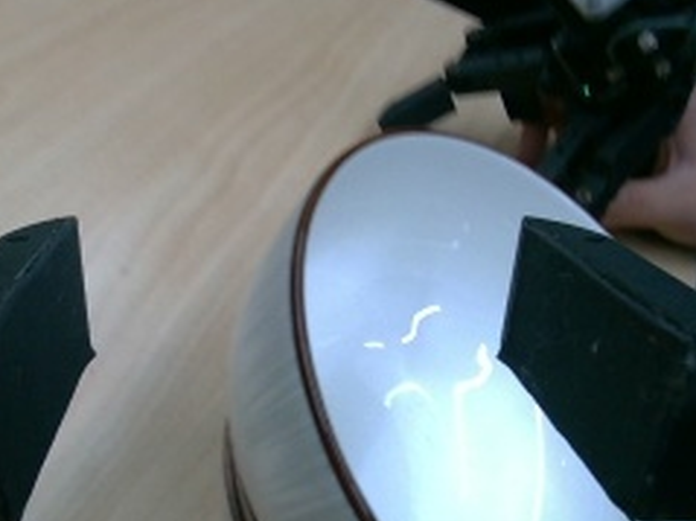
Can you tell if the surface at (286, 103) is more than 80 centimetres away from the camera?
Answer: Nope.
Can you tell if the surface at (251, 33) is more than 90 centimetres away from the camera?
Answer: Nope.
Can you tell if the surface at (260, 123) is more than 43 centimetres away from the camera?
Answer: Nope.
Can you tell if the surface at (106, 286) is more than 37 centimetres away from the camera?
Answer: Nope.
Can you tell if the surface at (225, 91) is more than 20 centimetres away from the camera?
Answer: Yep.
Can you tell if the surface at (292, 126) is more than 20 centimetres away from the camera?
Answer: Yep.
